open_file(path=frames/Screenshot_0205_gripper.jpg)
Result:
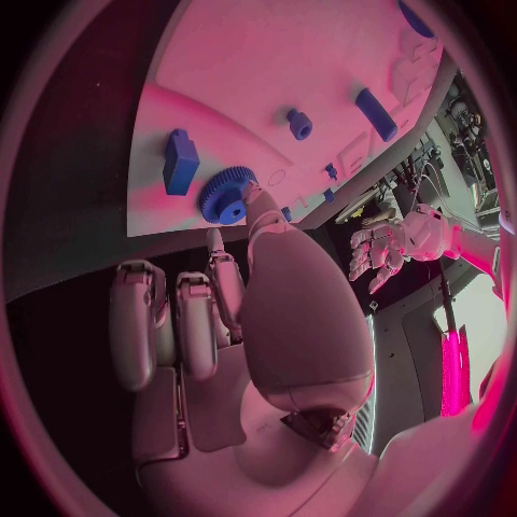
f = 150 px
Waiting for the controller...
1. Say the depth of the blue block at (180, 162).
Relative to the camera, the blue block at (180, 162) sits at a depth of 58 mm.
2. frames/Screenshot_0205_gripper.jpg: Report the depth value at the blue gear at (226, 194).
From where the picture was taken, the blue gear at (226, 194) is about 120 mm away.
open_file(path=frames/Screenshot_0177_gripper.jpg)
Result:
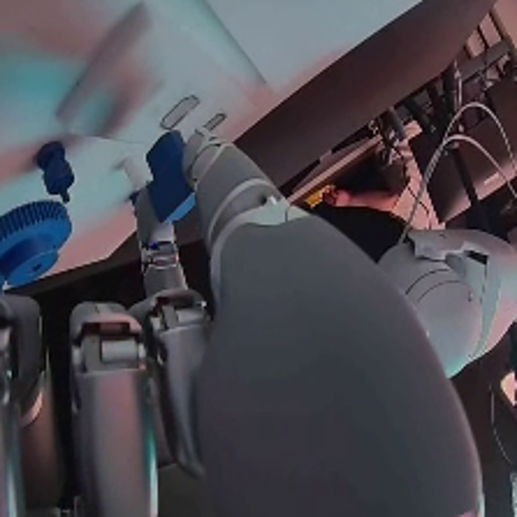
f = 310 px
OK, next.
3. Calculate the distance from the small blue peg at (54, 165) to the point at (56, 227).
The direct distance between the small blue peg at (54, 165) and the point at (56, 227) works out to 54 mm.
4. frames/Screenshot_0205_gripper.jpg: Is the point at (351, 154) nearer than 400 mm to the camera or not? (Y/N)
Y
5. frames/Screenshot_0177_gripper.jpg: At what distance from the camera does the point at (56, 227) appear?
The camera sees the point at (56, 227) at a depth of 160 mm.
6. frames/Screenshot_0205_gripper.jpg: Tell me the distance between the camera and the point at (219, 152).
Along the camera's viewing axis, the point at (219, 152) is 92 mm out.
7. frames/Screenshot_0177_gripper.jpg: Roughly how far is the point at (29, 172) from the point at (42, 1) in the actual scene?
A straight line from the point at (29, 172) to the point at (42, 1) would be 80 mm long.
